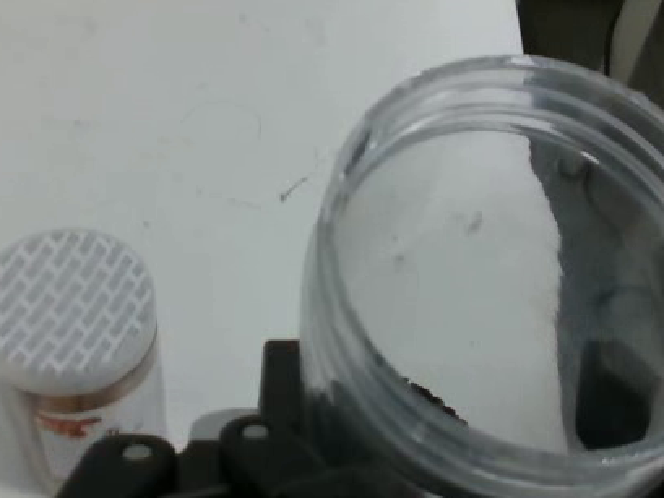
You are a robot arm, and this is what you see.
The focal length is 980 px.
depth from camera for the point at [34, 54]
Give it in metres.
Roughly 0.588 metres from the viewpoint.
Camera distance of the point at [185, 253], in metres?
0.511 metres or so.
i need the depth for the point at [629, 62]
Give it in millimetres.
Maybe 1203 millimetres.
